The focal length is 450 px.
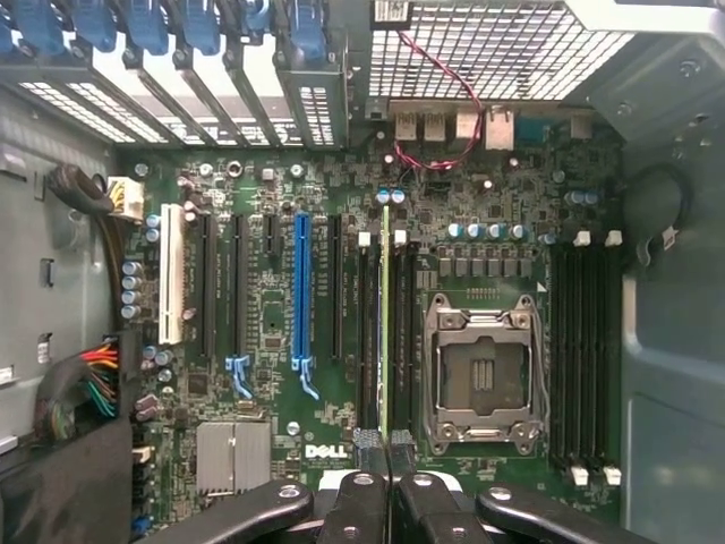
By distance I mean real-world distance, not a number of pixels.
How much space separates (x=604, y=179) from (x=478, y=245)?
9.5cm

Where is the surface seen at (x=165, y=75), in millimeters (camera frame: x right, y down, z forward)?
(-83, -86, 188)

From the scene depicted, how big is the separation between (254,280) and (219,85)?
0.410 ft

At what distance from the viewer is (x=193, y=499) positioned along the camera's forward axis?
0.283 metres

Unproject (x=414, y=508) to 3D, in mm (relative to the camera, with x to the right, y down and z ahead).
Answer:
(10, 45, 86)

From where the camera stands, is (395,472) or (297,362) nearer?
(395,472)

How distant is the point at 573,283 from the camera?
28.6cm

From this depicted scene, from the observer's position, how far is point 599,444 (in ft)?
0.925

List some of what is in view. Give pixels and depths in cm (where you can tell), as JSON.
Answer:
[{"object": "ram", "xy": [385, 317]}, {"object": "empty CPU socket", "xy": [479, 368], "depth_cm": 28.4}]

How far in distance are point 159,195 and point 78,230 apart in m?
0.054

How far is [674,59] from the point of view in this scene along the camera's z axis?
0.180m

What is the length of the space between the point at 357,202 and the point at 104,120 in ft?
0.488

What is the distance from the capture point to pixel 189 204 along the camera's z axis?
277 mm

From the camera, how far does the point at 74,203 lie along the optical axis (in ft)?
0.746

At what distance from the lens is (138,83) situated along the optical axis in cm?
19.5

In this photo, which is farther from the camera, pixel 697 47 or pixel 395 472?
pixel 697 47

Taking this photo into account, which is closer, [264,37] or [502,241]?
[264,37]

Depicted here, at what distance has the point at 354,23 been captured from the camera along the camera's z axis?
17.8 centimetres
